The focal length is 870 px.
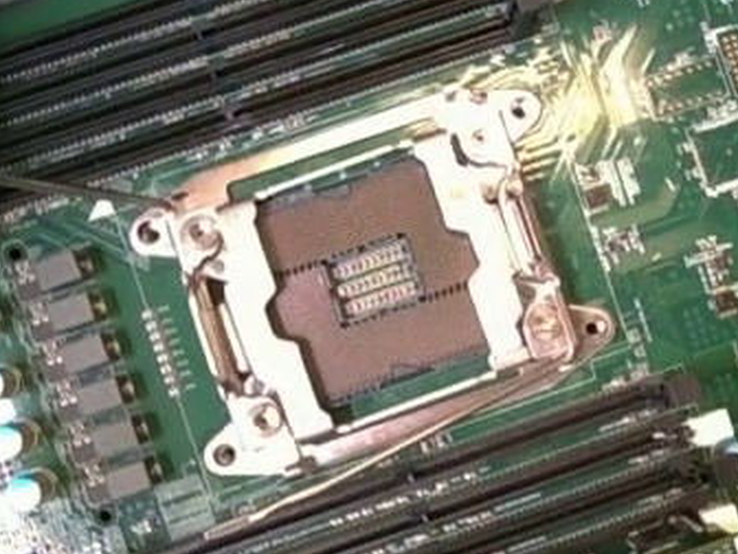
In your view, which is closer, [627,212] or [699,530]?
[699,530]

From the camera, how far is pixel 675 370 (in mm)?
203

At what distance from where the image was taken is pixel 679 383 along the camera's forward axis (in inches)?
7.32

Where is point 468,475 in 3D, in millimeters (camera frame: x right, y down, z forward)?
(24, 48, 206)

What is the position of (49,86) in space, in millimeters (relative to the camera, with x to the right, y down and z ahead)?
(-75, -45, 218)

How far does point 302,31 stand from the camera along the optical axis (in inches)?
8.45

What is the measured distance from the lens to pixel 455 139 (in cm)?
20.7

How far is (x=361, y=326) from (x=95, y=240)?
0.068 meters

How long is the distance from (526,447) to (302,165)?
86mm

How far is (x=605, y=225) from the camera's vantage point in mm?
208

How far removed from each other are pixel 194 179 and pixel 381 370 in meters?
0.064

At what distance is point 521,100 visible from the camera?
21.2 cm

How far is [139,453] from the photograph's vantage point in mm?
211

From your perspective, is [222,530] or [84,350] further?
[84,350]

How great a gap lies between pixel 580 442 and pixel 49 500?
0.128 meters

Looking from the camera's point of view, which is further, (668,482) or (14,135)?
(14,135)

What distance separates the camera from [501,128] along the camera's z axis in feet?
0.679

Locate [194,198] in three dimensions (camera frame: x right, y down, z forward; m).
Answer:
(-0.041, -0.018, 0.214)

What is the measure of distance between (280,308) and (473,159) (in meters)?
0.058

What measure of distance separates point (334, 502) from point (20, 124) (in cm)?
11.7

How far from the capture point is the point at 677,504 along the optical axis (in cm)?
19.4
